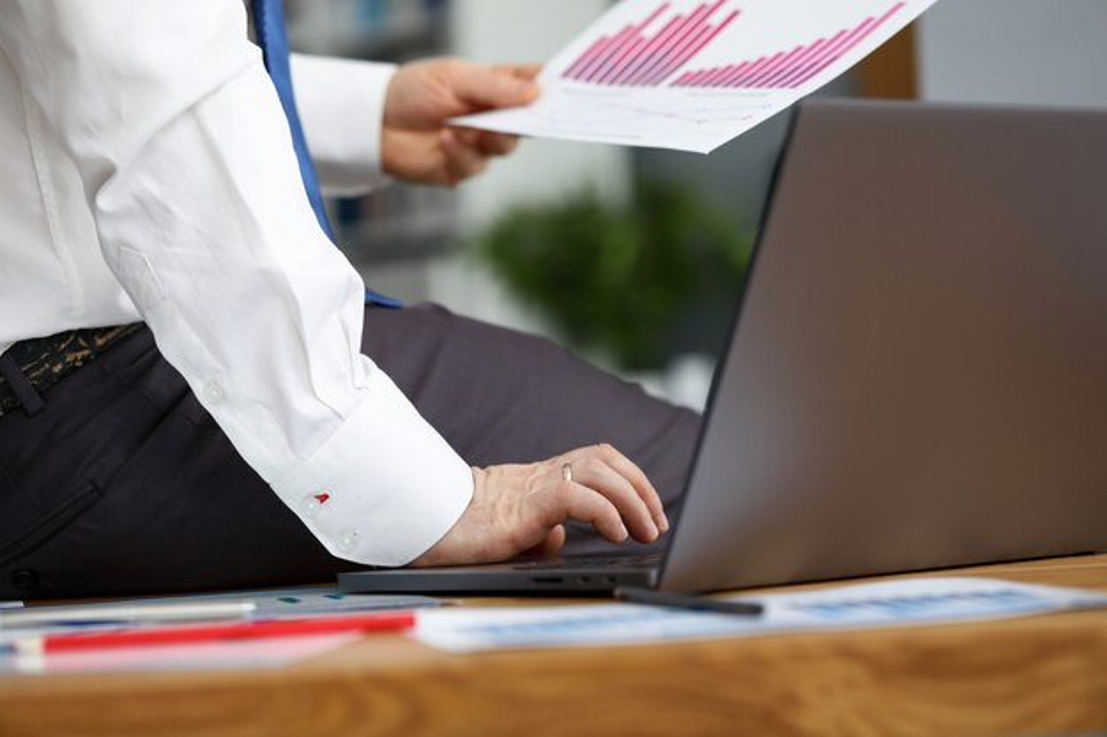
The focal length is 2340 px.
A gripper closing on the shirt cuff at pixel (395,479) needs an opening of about 69 mm.
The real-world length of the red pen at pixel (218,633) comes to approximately 143 mm.
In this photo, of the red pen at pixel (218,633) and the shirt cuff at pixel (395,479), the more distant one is the shirt cuff.
